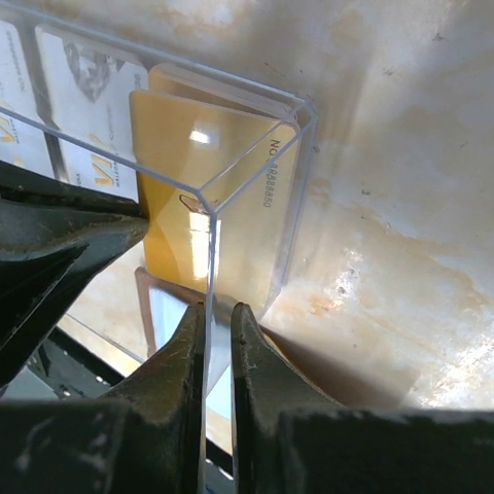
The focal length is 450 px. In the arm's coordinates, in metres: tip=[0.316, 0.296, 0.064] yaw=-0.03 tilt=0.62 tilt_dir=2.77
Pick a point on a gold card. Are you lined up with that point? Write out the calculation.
Gold card: at (196, 136)
Where the gripper would land if lowered vertically: (277, 252)
Offset right in the picture: about -0.023 m
Offset up in the picture: about 0.048 m
Picture right, in the arm's axes = (cos(yaw), sin(yaw)) = (cos(-0.03), sin(-0.03)) = (1.000, -0.030)
Picture up, in the arm's axes = (-sin(yaw), cos(yaw)) = (0.030, 1.000)
Move = offset right * picture right + offset up * picture up = -0.023 * (1.000, -0.030) + 0.048 * (0.030, 1.000) = (-0.022, 0.049) m
Goal = tip + move = (0.316, 0.296) + (-0.022, 0.049) = (0.294, 0.345) m
Length of the move = sqrt((-0.022)^2 + 0.049^2) = 0.054 m
Lined up (within 0.02 m)? 0.054 >= 0.02, so no
